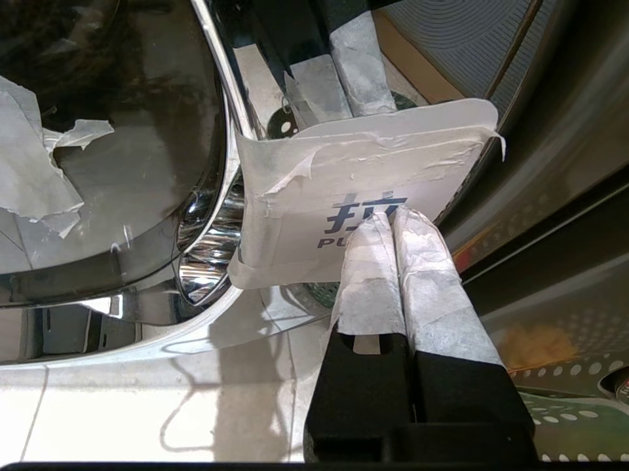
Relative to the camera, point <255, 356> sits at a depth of 690mm.
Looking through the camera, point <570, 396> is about 395mm away.
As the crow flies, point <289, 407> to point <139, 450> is 215mm.
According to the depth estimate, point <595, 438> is 457mm from the camera.
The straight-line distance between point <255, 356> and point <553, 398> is 439mm.
